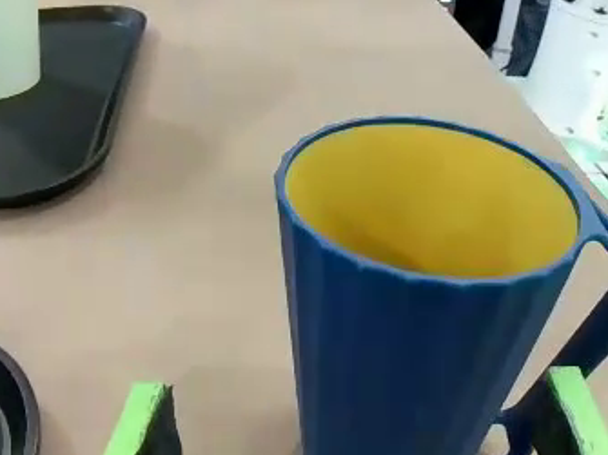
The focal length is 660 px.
Input: What distance is there between the spot at (171,356) and the dark-blue mug at pixel (431,310)? Report lengths in m. Tell me briefly.
Output: That's roughly 0.156 m.
Input: What is the Euclidean distance between the spot at (342,339) and the spot at (480,145)? Report lengths in m. Tell me briefly.
Output: Close to 0.073 m.
Input: When you look at this photo, can you tell me which of the two, the dark-blue mug at pixel (431,310) or the spot at (115,238), is positioned farther away from the camera that took it? Tell me briefly.
Output: the spot at (115,238)
Input: What depth would a depth sensor at the camera report for the spot at (342,339)? Report lengths in m. Tell me briefly.
Output: I'd estimate 0.149 m.
Input: How long would a straight line from the spot at (447,370) to the spot at (115,238) be? Report lengths in m. Tell me briefly.
Output: It's about 0.221 m.
Input: What's the distance to the spot at (33,124) from the camera position? Report lengths in m. Tell me briefly.
Output: 0.413 m or so.
